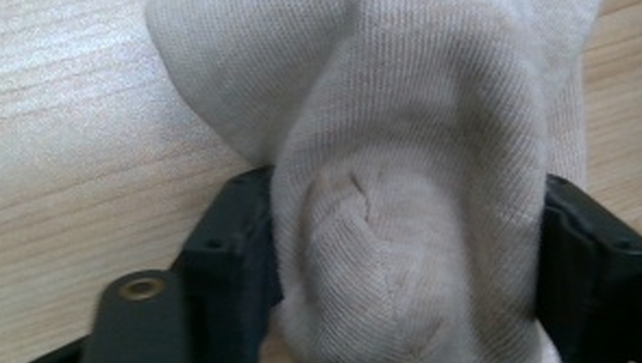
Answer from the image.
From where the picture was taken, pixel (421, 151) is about 0.087 m away.
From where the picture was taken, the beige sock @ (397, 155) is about 0.088 m away.
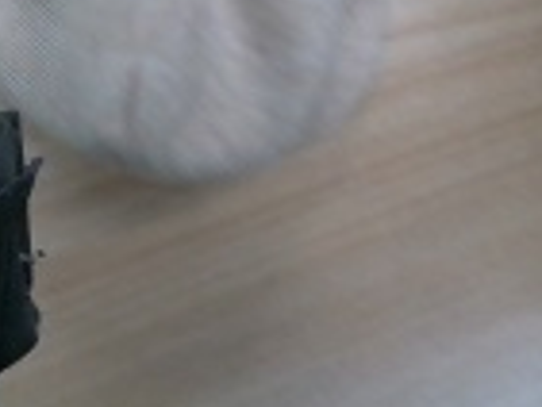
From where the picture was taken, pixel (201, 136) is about 0.161 m away.
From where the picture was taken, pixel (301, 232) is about 0.168 m away.
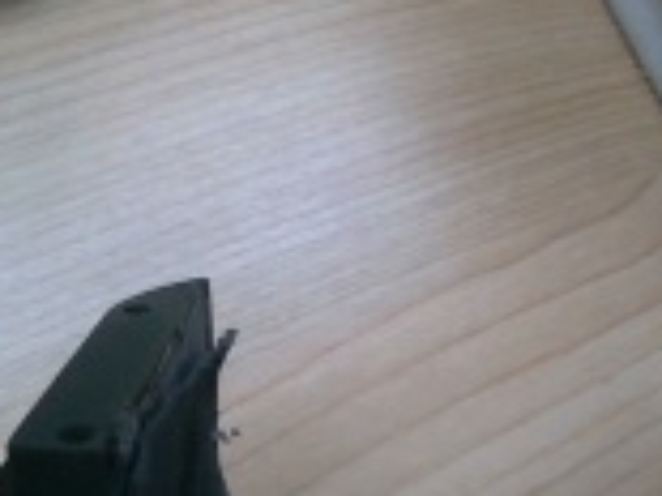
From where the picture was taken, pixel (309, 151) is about 0.161 m away.
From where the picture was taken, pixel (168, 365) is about 0.086 m away.
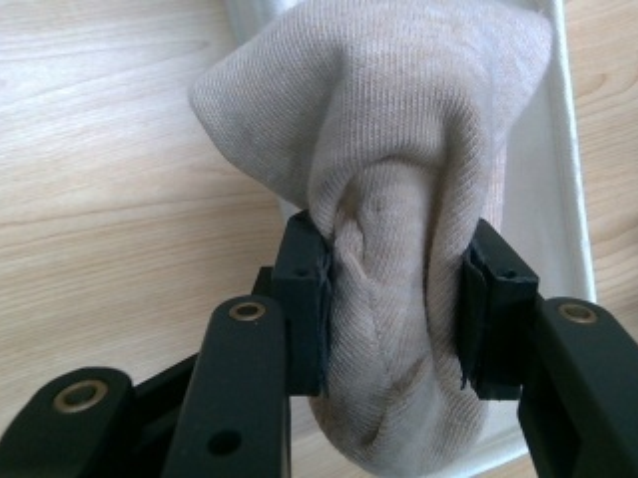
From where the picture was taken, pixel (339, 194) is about 0.092 m away.
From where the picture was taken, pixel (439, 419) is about 0.102 m away.
